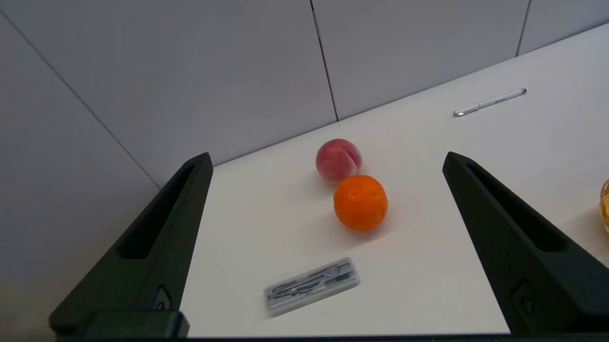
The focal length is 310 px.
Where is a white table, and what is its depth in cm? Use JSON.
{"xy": [428, 266], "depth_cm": 38.9}
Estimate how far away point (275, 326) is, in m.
0.39
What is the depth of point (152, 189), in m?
0.64
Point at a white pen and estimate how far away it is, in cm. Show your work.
Position in the image: (490, 102)
Edge pixels: (452, 115), (527, 90)
Size in pixels = √((527 − 452)² + (115 − 90)²) = 79 px
Actual size ≈ 14.5 cm
Depth = focal length × actual size ÷ size in pixels = 310 × 14.5 ÷ 79 = 56.9 cm
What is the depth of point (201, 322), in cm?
41.3
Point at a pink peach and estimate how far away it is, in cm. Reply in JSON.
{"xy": [338, 159], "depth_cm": 47.3}
